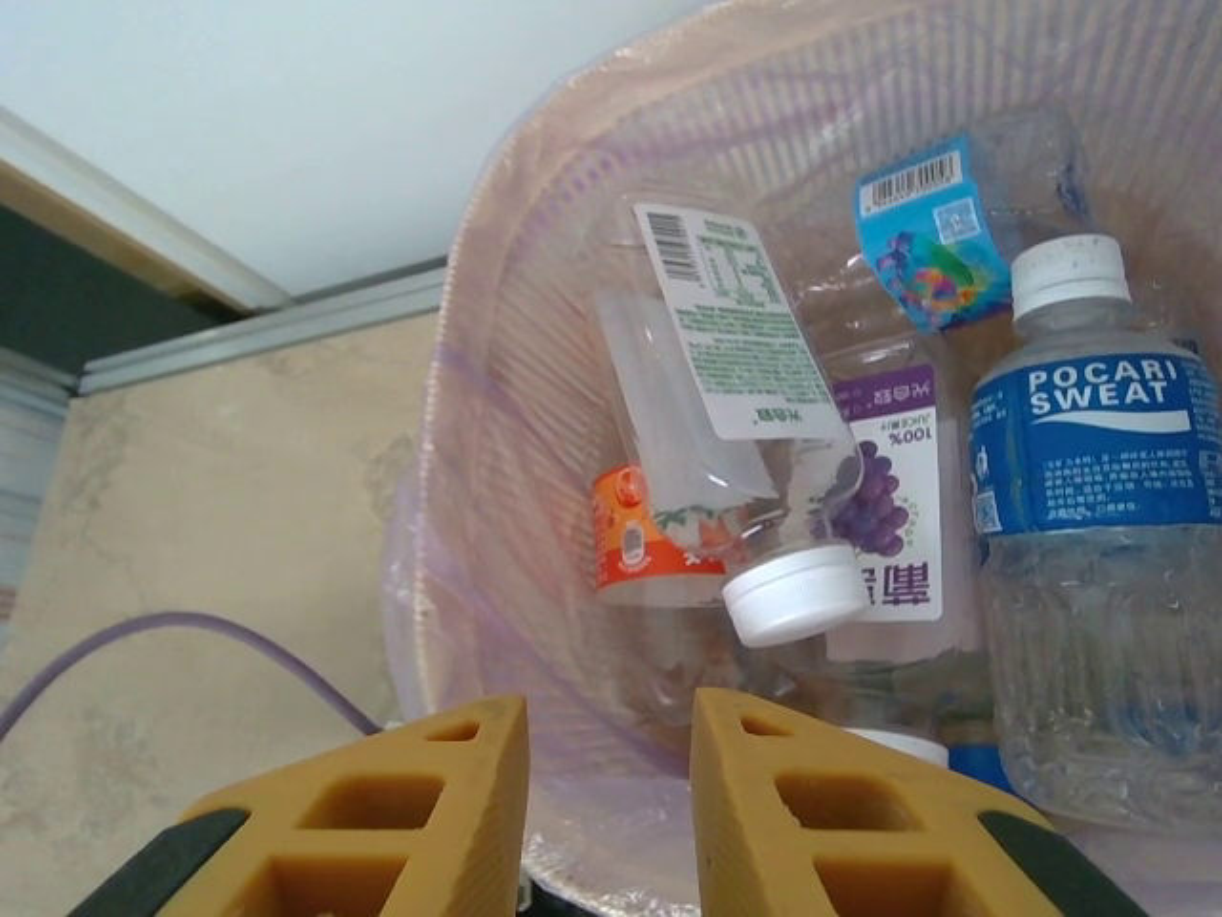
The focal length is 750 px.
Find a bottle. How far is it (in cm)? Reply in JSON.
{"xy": [1096, 444], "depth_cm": 19.7}
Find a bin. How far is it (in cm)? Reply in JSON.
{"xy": [757, 96], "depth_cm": 25.1}
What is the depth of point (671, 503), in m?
0.241
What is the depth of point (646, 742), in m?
0.255
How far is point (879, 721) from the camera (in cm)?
25.1
